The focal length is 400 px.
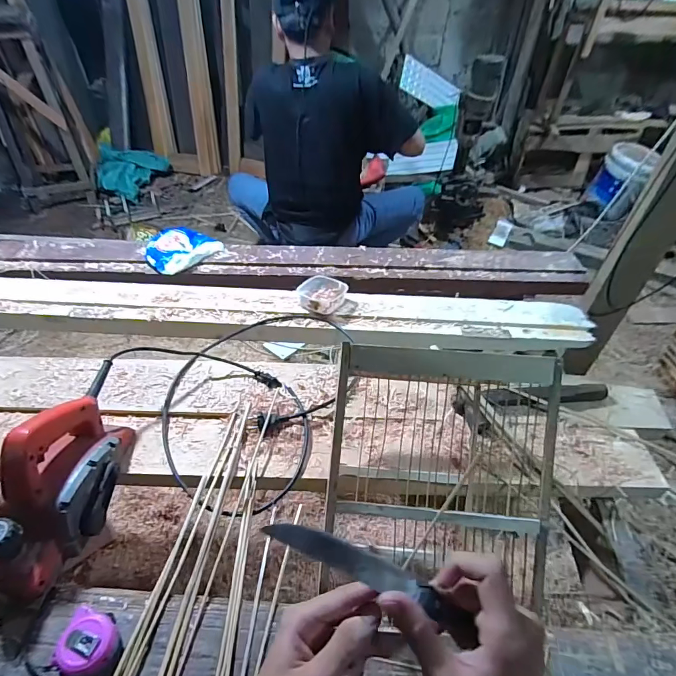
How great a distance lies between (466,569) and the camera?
239mm

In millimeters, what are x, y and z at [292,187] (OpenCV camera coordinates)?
(-174, -535, 1538)

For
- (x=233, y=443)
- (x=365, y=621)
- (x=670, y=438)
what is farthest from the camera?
(x=670, y=438)

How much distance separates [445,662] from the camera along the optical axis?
0.23 meters

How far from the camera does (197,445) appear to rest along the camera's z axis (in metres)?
0.63

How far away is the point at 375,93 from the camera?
1.39 m

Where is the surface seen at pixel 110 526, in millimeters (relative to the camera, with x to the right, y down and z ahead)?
(-520, 432, 840)

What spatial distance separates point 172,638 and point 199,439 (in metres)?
0.29

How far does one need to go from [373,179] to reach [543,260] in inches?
47.36

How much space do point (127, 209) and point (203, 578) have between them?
2633 millimetres

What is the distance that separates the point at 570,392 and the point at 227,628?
2.127ft

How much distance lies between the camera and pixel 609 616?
0.53m

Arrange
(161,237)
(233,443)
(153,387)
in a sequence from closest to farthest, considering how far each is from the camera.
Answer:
(233,443) → (153,387) → (161,237)

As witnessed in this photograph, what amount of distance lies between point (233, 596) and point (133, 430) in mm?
326

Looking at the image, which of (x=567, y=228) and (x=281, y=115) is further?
(x=567, y=228)

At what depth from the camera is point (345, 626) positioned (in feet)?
0.82

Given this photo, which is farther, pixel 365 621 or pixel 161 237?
pixel 161 237

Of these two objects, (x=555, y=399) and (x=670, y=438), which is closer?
(x=555, y=399)

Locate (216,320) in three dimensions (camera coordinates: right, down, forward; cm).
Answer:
(-26.4, -3.1, 86.2)

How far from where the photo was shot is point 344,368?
39.8 centimetres

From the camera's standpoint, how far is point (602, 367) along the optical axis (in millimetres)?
1643

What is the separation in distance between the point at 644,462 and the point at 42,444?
0.88 metres

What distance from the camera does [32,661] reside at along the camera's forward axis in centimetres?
38.1
